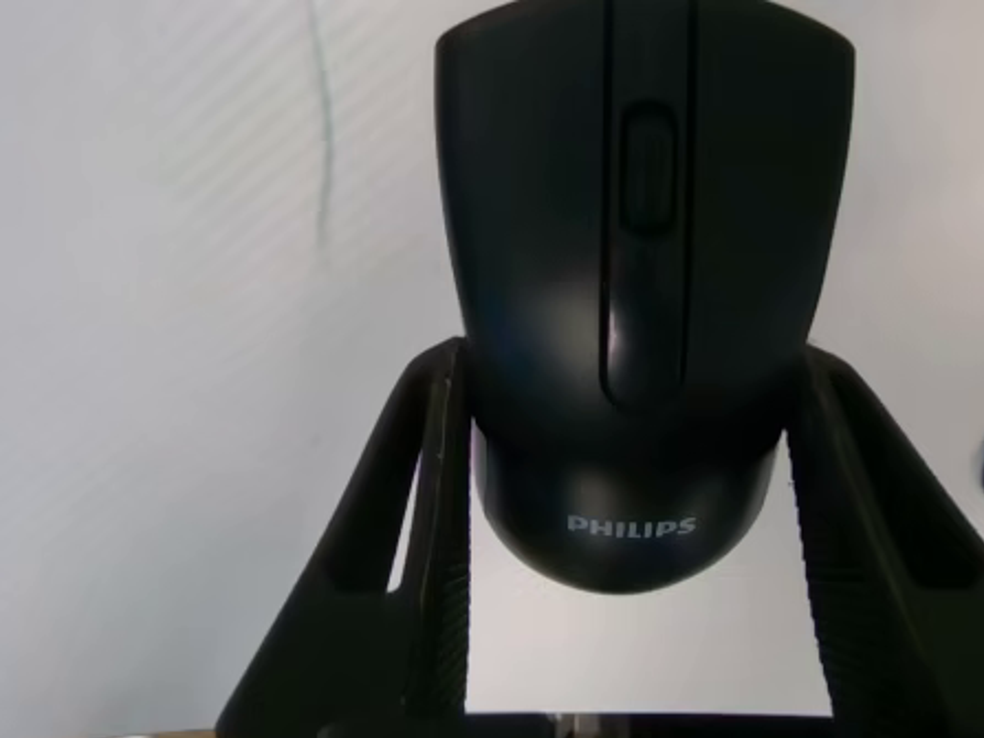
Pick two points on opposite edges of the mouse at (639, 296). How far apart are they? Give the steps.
Real size: about 5.3 cm
Endpoints: (458, 296), (817, 296)
Size in pixels = 817 - 458 = 359 px
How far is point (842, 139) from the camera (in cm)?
9.7
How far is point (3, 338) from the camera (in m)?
0.193
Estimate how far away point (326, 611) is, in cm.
7.7
